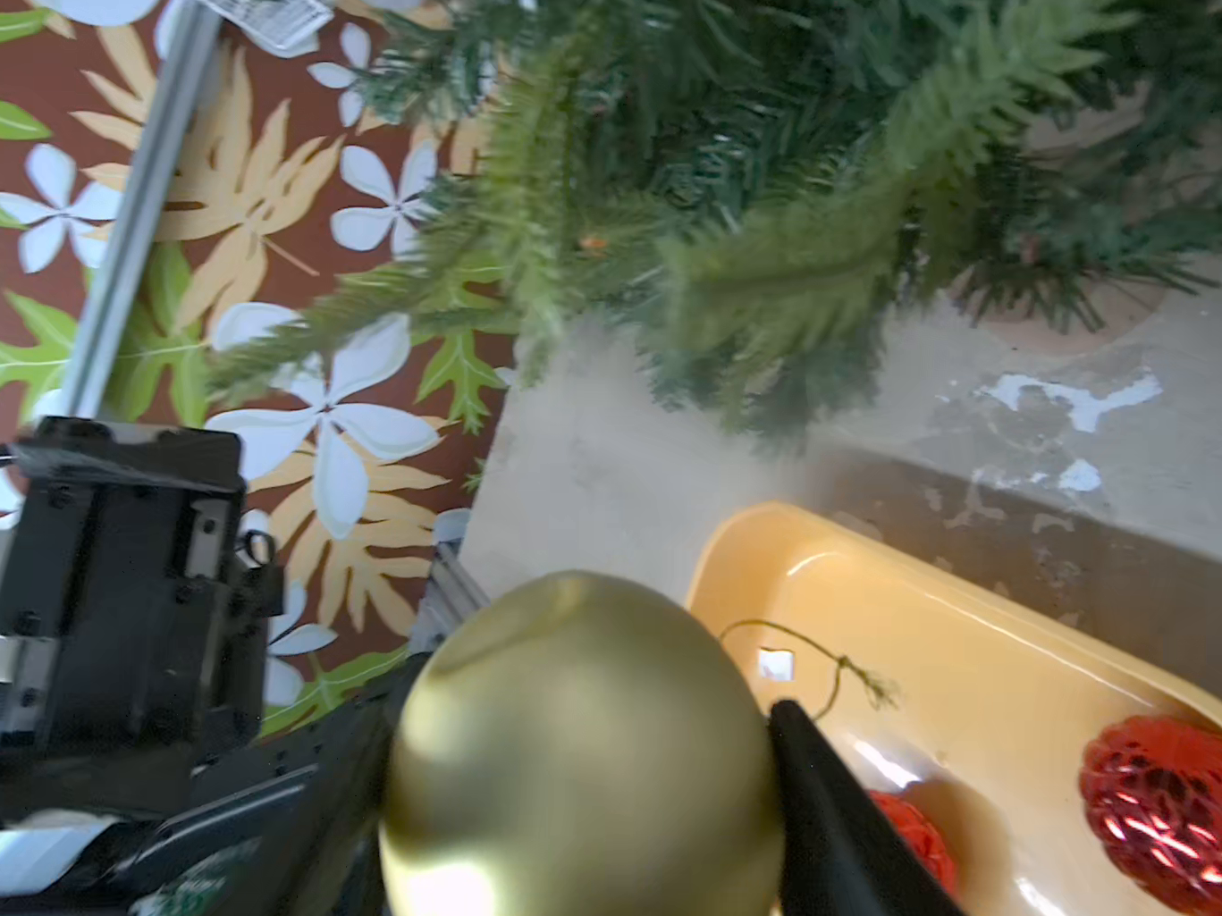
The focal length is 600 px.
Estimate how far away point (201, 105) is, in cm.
58.2
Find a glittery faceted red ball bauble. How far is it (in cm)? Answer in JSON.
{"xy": [1199, 826], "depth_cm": 18.4}
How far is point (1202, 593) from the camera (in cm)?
23.1
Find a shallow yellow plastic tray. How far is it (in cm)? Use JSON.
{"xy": [1015, 687], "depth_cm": 26.8}
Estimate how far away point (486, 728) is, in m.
0.075
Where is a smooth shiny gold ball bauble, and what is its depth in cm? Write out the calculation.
Location: (579, 777)
Endpoints: (391, 753), (771, 753)
Size in the image = 771 - 391 = 380 px
Physical size ≈ 5.0 cm
Distance = focal length * physical size / size in the image = 600 * 5.0 / 380 = 7.9 cm
